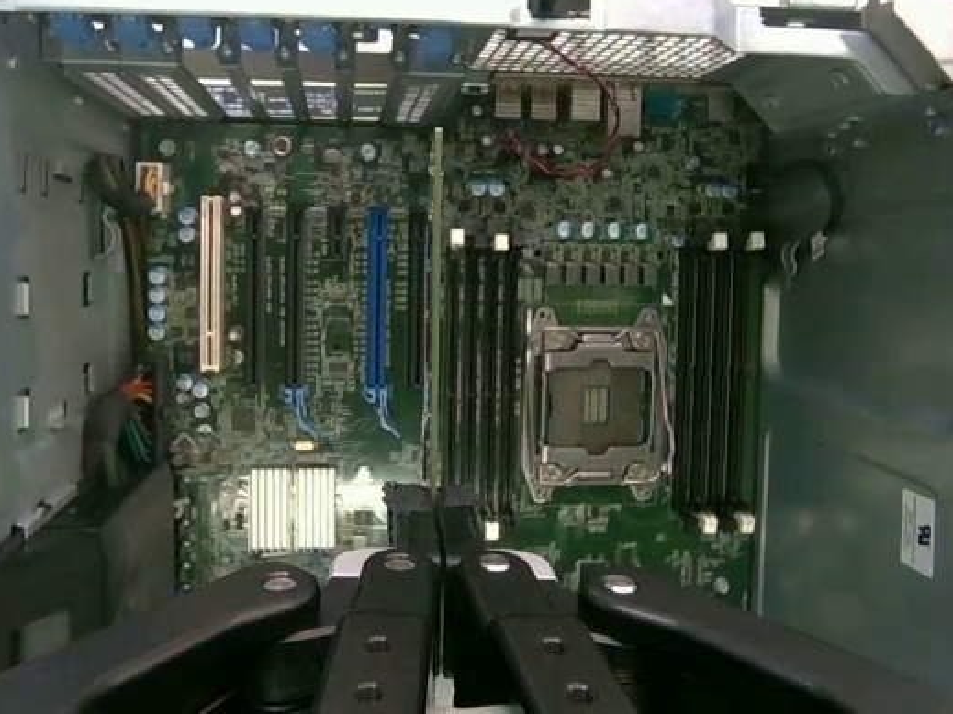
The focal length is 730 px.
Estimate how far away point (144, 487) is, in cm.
29.9
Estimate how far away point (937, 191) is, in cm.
26.5
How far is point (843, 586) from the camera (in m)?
0.319
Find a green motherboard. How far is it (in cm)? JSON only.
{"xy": [445, 305], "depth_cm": 36.9}
